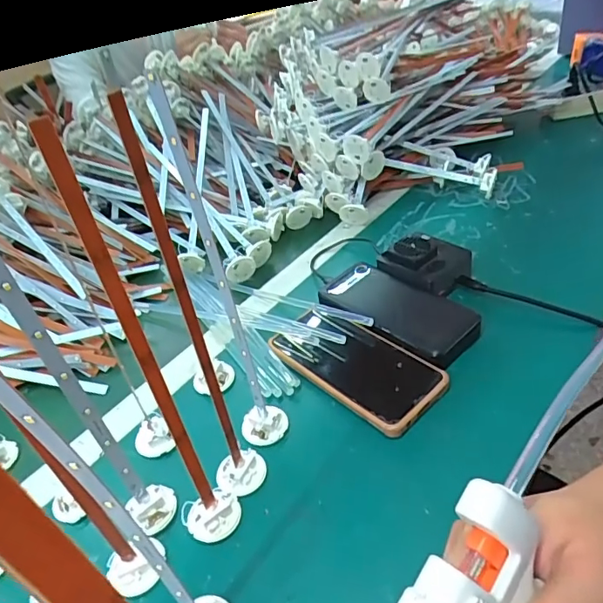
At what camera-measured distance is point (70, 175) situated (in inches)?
8.73

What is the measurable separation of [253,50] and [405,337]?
23.47 inches

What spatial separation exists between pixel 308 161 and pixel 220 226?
0.156 meters

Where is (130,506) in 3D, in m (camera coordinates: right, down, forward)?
(-0.127, 0.152, 0.375)

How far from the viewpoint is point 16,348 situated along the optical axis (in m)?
0.522

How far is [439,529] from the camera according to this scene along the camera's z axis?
34.9 cm

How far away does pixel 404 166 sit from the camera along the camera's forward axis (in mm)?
699

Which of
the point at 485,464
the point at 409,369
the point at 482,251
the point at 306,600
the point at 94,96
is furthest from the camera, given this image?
the point at 94,96

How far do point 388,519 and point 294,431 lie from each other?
105mm

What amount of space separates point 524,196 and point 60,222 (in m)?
0.615

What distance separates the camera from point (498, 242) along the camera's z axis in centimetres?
59.5

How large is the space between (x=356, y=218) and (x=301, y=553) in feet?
1.375

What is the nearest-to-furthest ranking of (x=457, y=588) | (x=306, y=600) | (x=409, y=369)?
(x=457, y=588)
(x=306, y=600)
(x=409, y=369)

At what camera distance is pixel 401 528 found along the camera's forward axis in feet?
1.163

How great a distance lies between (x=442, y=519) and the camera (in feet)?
1.158

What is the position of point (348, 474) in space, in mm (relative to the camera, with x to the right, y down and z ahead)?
(37, 133, 391)

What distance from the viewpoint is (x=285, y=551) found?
13.95 inches

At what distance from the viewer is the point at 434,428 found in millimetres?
413

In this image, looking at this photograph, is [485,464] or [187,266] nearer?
[485,464]

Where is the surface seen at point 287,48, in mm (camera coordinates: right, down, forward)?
(-22, -379, 761)

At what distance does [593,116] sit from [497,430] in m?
0.631

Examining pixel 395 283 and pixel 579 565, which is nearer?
pixel 579 565

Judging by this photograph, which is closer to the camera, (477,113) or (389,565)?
(389,565)
